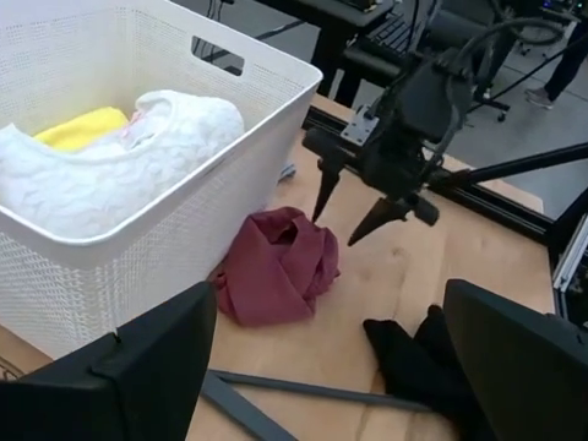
Q: Please report the distance between the lens and the point at <290, 42>. In millimetres, please. Roughly is fine. Return JSON.
A: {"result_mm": 3398}
Q: Is the point at <332, 69> more remote from the camera than the point at <445, 268>? Return JSON.
A: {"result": true}
Q: How far off is the point at <488, 333> from the point at <290, 42>, in millimetres? Roughly is fine. Return JSON.
A: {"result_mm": 3658}
Q: How far is the point at <488, 333> from me, looking through this camera, in millimetres? Roughly is fine. Return JSON.
A: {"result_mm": 85}
Q: ok so the point at <142, 185> and the point at <135, 299>, which one is further away from the camera in this shot
Return JSON.
A: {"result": "point at <142, 185>"}
Q: Depth estimate for the point at <477, 297>, please. In millimetres, please. Roughly is fine. Return JSON.
A: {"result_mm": 91}
